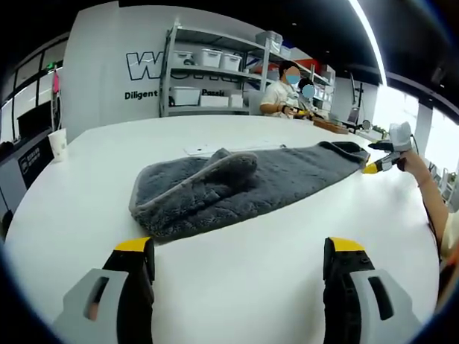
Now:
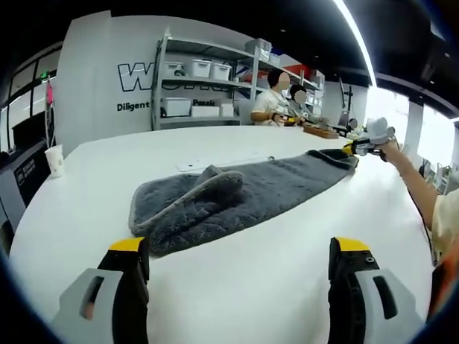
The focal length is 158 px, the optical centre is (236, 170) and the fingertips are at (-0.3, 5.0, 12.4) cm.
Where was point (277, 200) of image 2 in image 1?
[291, 187]
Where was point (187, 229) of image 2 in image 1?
[194, 213]
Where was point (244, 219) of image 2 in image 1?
[258, 205]
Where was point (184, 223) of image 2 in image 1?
[191, 206]
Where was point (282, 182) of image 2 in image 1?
[296, 170]
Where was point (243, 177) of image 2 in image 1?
[257, 160]
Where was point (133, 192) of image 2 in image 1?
[136, 174]
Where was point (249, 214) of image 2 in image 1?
[264, 199]
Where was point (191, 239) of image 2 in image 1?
[198, 224]
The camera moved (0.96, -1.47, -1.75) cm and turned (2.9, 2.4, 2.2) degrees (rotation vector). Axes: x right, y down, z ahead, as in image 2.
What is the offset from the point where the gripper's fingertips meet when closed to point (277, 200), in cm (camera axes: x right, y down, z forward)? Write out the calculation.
Same point in image 1: (291, 187)
Lens distortion: small
Corrected for the turn = (291, 187) rotated by (-2.9, -2.4, -2.2) degrees = (285, 193)
Parallax in x = 285 − 277 = 8 px, too small to triangulate
Depth by eye ≈ 26.0 cm
Right of the camera ≈ 6.9 cm
Down from the camera ≈ 5.1 cm
Offset = (right, down, depth) − fingertips = (6.9, 5.1, 26.0) − (-0.3, 5.0, 12.4) = (7.2, 0.1, 13.6) cm
Is that point where the fingertips would close? no
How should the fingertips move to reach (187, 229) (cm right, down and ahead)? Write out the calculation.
Same point in image 1: (194, 213)
Lens distortion: small
Corrected for the turn = (194, 213) rotated by (-2.9, -2.4, -2.2) degrees = (188, 224)
Parallax in y = 224 − 229 = -5 px, too small to triangulate
Depth by eye ≈ 17.0 cm
Right of the camera ≈ -5.8 cm
Down from the camera ≈ 6.9 cm
Offset = (right, down, depth) − fingertips = (-5.8, 6.9, 17.0) − (-0.3, 5.0, 12.4) = (-5.5, 1.9, 4.6) cm
Is that point where the fingertips would close? no
